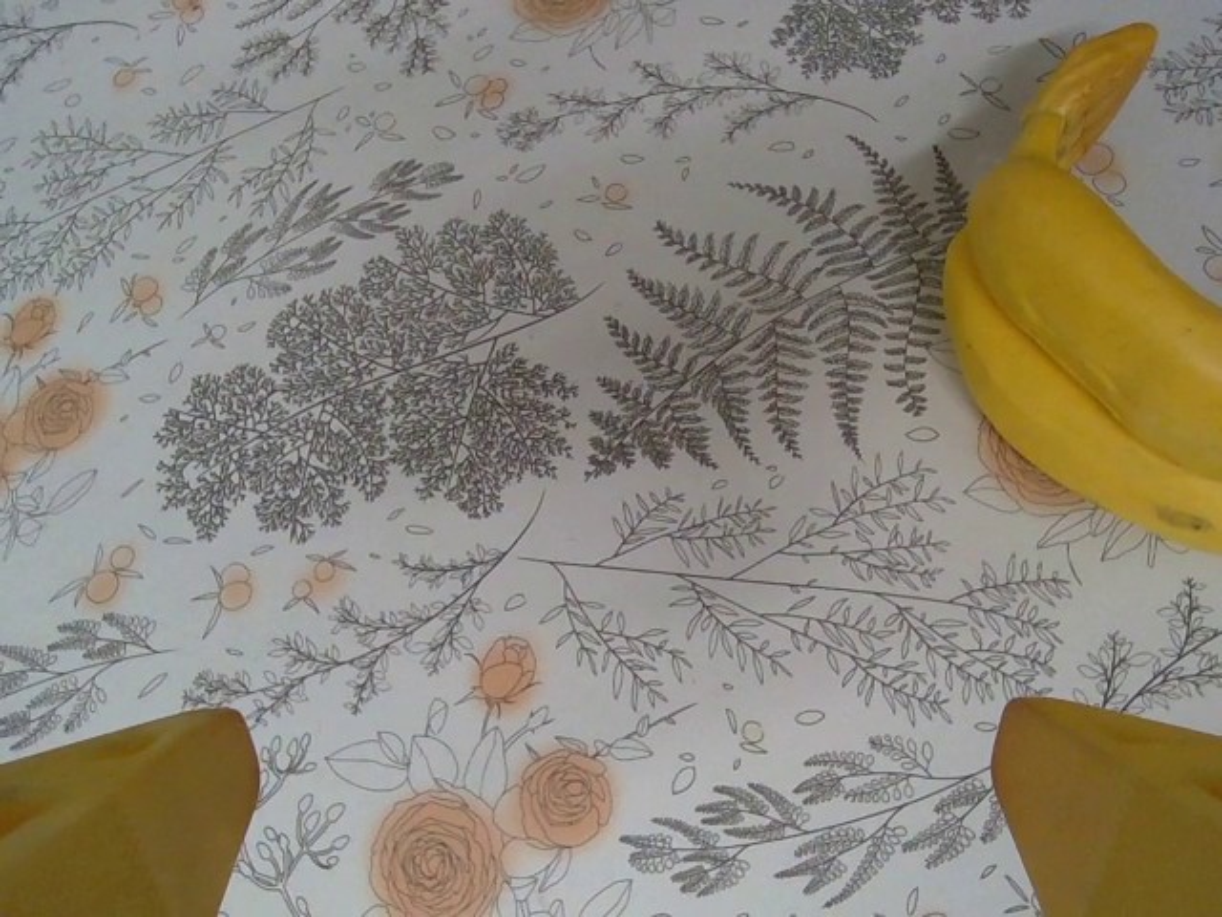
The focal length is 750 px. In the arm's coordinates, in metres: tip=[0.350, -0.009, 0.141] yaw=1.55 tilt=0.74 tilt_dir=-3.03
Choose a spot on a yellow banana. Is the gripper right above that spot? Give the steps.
Yellow banana: at (1041, 411)
Where the gripper would land: (678, 706)
Error right in the picture ≈ 0.100 m
Error up in the picture ≈ 0.073 m
Picture right, in the arm's axes = (cos(yaw), sin(yaw)) = (cos(1.55), sin(1.55)) = (0.021, 1.000)
Picture up, in the arm's axes = (-sin(yaw), cos(yaw)) = (-1.000, 0.021)
Move = error right × picture right + error up × picture up = 0.100 × (0.021, 1.000) + 0.073 × (-1.000, 0.021) = (-0.071, 0.102) m
New position = tip + move = (0.350, -0.009) + (-0.071, 0.102) = (0.279, 0.093) m
Distance to move = √((-0.071)² + 0.102²) = 0.124 m
Lined up (within 0.02 m)? 0.124 ≥ 0.02, so no
